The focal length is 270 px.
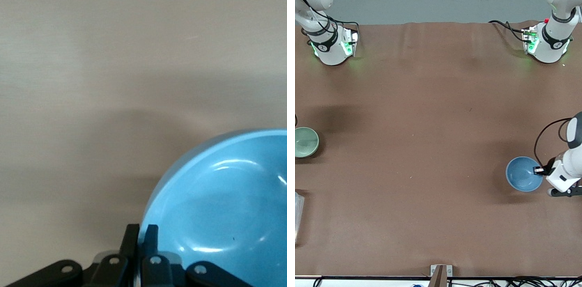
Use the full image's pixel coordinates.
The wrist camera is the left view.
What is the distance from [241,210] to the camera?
185 millimetres

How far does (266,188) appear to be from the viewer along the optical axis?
18.1 centimetres

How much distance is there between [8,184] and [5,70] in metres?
0.10

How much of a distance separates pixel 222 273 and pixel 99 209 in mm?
160

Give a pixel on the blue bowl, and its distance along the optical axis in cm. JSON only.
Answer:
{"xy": [268, 216], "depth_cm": 18.3}

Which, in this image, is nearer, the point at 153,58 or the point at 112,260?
the point at 112,260

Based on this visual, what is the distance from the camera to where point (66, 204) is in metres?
0.25

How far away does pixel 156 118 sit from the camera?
23.3 cm

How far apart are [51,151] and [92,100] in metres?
0.06

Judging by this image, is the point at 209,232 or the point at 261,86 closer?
the point at 209,232

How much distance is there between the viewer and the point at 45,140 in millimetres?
232

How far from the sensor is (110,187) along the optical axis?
244mm

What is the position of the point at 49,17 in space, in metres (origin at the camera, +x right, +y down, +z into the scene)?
(-0.072, -0.096, 0.210)

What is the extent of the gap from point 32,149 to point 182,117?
0.13m

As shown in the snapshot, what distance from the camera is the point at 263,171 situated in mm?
178

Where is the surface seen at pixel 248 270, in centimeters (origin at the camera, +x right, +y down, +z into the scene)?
(7.3, 8.8, 18.1)

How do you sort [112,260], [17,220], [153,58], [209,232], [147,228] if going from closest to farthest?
[112,260]
[147,228]
[209,232]
[153,58]
[17,220]

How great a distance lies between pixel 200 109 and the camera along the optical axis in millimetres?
233
